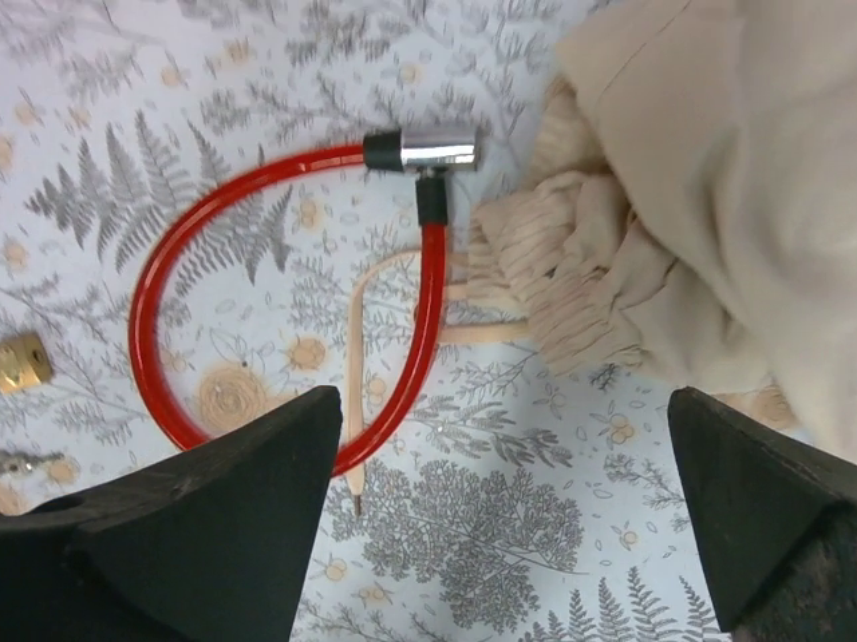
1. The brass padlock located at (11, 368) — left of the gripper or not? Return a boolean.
True
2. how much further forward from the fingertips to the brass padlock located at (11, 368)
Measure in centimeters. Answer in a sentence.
In the gripper's forward direction, the gap from the tips to the brass padlock located at (11, 368) measures 11.3 cm.
